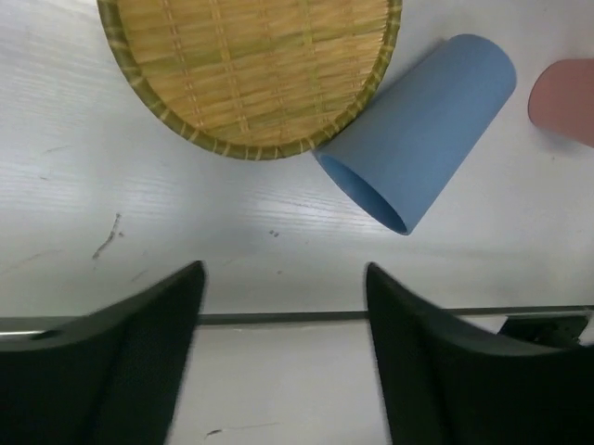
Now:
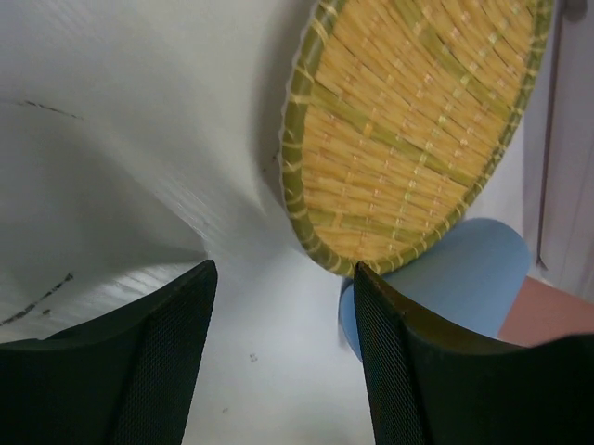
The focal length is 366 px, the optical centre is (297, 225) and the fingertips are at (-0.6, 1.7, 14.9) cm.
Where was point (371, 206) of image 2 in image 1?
[278, 100]
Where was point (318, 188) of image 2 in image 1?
[206, 114]
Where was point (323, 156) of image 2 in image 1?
[193, 95]
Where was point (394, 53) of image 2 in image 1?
out of view
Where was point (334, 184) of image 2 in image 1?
[222, 105]
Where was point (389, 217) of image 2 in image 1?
[304, 99]
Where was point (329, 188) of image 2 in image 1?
[218, 110]
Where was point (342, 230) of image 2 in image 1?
[254, 129]
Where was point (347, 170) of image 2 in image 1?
[228, 90]
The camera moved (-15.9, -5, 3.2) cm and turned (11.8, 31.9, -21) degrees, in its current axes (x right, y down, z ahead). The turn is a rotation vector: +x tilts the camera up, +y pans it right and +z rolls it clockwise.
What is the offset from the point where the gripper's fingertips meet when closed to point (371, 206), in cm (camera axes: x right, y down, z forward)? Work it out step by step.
Same point in image 1: (278, 100)
Lens distortion: small
Corrected for the turn = (278, 100) rotated by (-11.8, -31.9, 21) degrees = (97, 127)
Disparity in x = 97 − 371 = -274 px
Pixels from centre = 97 − 297 = -200 px
Depth = (focal length × move right − pixels from centre × move ahead) / disparity = (366 × (-15.9) − (-200) × 3.2) / (-274) = (-5819.4 − (-640)) / (-274) = -5179.4 / (-274) = 18.9 cm
Right of the camera = (x − centre x) × depth / focal length = (371 − 297) × 18.9 / 366 = 3.8 cm
Down from the camera = (y − centre y) × depth / focal length = (206 − 225) × 18.9 / 366 = -1.0 cm
Offset = (right, down, depth) − fingertips = (3.8, -1.0, 18.9) − (-0.6, 1.7, 14.9) = (4.4, -2.7, 4.0) cm
Between the fingers? no
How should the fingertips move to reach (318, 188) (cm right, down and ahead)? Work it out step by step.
Same point in image 1: (206, 114)
Lens distortion: small
Corrected for the turn = (206, 114) rotated by (-11.8, -31.9, 21) degrees = (-5, 95)
Disparity in x = -5 − 318 = -323 px
Pixels from centre = -5 − 297 = -302 px
Depth = (focal length × move right − pixels from centre × move ahead) / disparity = (366 × (-15.9) − (-302) × 3.2) / (-323) = (-5819.4 − (-966.4)) / (-323) = -4853 / (-323) = 15.0 cm
Right of the camera = (x − centre x) × depth / focal length = (318 − 297) × 15.0 / 366 = 0.9 cm
Down from the camera = (y − centre y) × depth / focal length = (188 − 225) × 15.0 / 366 = -1.5 cm
Offset = (right, down, depth) − fingertips = (0.9, -1.5, 15.0) − (-0.6, 1.7, 14.9) = (1.5, -3.2, 0.1) cm
Between the fingers? no
